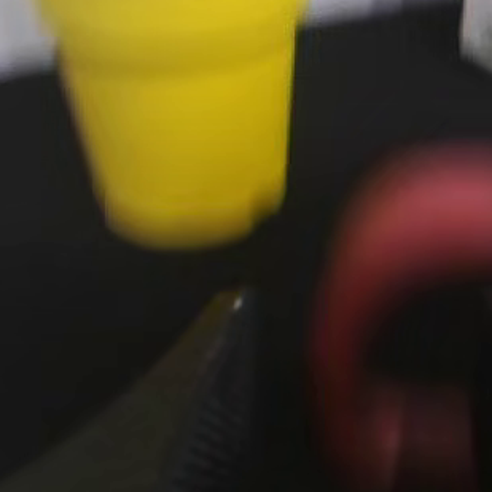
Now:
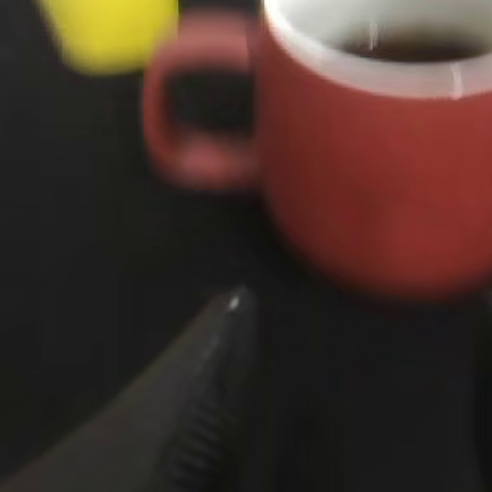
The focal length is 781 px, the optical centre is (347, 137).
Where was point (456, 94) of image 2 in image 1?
out of view
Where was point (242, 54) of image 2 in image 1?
out of view
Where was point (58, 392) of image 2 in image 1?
out of view
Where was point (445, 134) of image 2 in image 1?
out of view
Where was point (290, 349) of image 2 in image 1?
out of view
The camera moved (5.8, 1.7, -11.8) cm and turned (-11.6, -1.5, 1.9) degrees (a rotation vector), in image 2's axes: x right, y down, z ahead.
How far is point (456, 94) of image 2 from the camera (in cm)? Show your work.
Same point in image 1: out of view, so can't triangulate
Depth ≈ 17.1 cm
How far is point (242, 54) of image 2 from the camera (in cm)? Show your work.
Same point in image 1: out of view, so can't triangulate
Depth ≈ 20.7 cm
